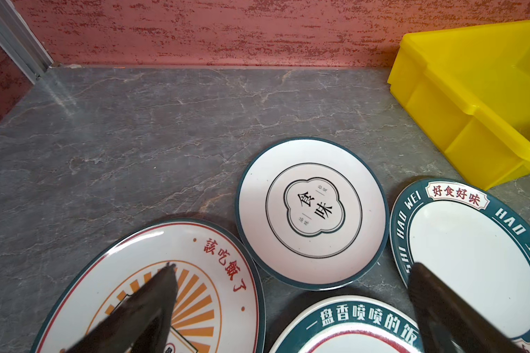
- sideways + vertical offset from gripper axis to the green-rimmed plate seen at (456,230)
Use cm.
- Right 19.9 cm, then down 12.6 cm.
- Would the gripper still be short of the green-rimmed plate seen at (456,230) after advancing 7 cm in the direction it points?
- Yes.
